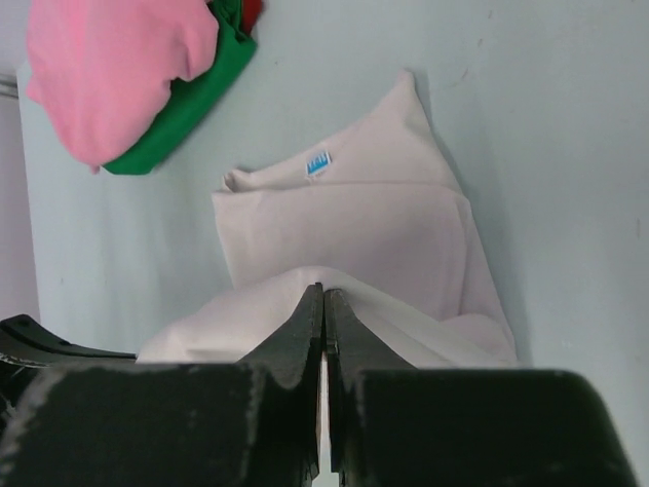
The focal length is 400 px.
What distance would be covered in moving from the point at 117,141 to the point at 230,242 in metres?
0.14

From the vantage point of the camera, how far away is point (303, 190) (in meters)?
0.32

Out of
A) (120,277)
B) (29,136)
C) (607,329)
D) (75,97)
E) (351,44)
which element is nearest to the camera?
(607,329)

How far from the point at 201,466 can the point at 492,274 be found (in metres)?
0.23

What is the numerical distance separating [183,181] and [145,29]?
0.15m

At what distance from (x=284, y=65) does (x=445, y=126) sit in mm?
152

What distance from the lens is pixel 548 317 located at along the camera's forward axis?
0.22 meters

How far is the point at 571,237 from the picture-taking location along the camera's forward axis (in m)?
0.21

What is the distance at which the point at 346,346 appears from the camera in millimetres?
87

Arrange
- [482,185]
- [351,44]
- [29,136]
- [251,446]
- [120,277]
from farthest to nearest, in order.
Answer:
[29,136]
[120,277]
[351,44]
[482,185]
[251,446]

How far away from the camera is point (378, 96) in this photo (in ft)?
0.91

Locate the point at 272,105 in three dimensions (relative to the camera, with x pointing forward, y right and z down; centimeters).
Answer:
(33.7, -4.3, -11.6)

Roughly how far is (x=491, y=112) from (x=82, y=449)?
25.0 cm

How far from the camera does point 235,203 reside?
368 mm

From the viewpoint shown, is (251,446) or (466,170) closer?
(251,446)

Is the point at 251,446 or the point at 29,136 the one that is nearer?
the point at 251,446

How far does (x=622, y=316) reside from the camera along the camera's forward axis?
19.7cm

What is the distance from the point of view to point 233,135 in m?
0.37

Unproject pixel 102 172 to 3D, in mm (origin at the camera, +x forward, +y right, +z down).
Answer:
(527, -292, -94)

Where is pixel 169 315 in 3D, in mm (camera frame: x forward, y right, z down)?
(442, -170, 80)

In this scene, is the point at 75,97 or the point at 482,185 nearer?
the point at 482,185

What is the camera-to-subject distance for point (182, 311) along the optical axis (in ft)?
1.40

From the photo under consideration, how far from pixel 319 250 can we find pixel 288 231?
36 millimetres
